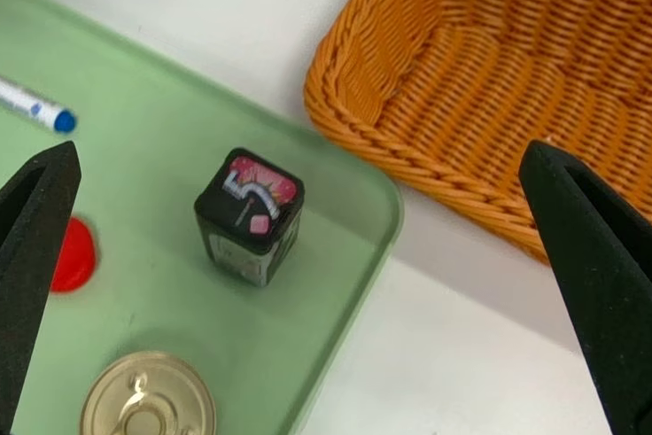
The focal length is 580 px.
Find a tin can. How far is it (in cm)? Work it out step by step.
Location: (147, 427)
Endpoints: (81, 419), (214, 419)
Apparent size = 214 - 81 = 133 px
Real size ≈ 6.4 cm
Depth = focal length × real size / apparent size = 580 × 6.4 / 133 = 27.9 cm
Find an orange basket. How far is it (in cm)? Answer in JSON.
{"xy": [524, 31], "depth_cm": 38.0}
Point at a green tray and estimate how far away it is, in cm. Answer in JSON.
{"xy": [162, 121], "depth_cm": 37.8}
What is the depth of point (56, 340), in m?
0.324
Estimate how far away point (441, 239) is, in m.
0.347
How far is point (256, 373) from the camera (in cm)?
31.6
